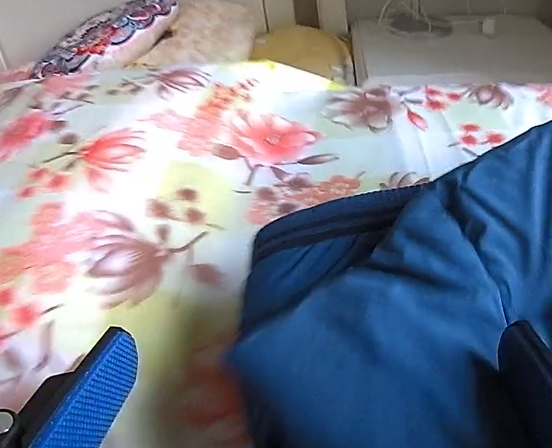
- I want to know how far point (203, 336) is from the camera. In cm, please. A rough figure will do. Reply in plain English.
- The scene depth at point (203, 336) is 25 centimeters.
- What's the depth of point (59, 186) in this frame? In cm, please. A rough figure will do. Reply in plain English.
- The distance from the camera to point (59, 186) is 30 centimeters.
- How far back from the lens is point (118, 13)? In cm, please. A rough figure will do. Reply in plain English.
- The camera is separated from point (118, 13) by 85 centimeters.
